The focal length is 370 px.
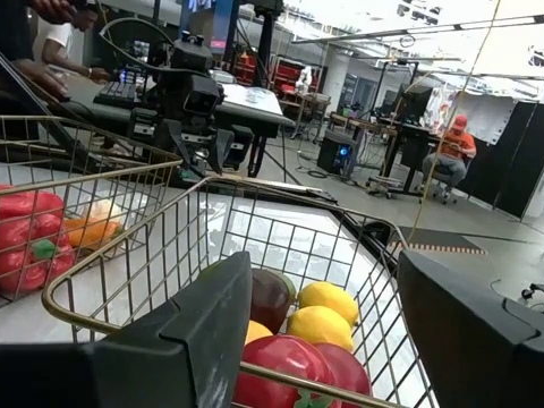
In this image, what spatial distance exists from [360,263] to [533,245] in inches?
139.31

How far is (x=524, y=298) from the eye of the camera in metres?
2.24

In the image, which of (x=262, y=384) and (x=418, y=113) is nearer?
(x=262, y=384)

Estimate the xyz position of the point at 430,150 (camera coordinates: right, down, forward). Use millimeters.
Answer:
(1575, -535, 3590)

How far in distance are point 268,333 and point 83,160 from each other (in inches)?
21.59

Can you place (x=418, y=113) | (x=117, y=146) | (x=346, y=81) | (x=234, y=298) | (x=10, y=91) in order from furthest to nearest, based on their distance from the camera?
(x=346, y=81) → (x=418, y=113) → (x=117, y=146) → (x=10, y=91) → (x=234, y=298)

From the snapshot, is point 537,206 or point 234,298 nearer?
point 234,298

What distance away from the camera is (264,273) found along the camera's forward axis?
1.204 feet

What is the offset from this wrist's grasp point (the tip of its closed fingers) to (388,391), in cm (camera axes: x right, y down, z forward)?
(9.2, 15.4, 22.4)

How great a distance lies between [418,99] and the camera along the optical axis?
11.497 feet

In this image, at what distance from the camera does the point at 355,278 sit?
1.753 feet

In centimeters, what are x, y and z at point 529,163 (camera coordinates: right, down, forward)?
(286.9, -44.8, 394.2)

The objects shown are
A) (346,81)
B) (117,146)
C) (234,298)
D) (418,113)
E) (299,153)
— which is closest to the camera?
(234,298)

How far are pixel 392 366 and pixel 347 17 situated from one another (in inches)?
212.00

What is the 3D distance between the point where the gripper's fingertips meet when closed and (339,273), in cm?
44.6

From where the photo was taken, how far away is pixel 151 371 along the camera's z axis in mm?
48

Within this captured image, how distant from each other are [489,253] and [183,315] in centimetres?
325.8

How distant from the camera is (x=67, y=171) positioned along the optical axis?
694 mm

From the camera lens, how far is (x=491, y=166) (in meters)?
4.26

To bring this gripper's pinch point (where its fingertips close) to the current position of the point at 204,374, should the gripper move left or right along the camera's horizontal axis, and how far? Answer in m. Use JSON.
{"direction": "left", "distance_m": 0.028}

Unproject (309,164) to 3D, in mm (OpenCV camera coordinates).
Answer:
(411, -417, 3934)

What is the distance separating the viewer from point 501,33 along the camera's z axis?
425.2 cm

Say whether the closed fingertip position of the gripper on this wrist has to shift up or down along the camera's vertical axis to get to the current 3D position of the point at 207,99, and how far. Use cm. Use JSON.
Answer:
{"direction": "up", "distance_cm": 17.3}

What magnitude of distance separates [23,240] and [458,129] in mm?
4032

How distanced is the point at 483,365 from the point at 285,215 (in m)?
0.66

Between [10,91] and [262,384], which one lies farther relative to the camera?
[10,91]

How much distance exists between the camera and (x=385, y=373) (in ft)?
1.17
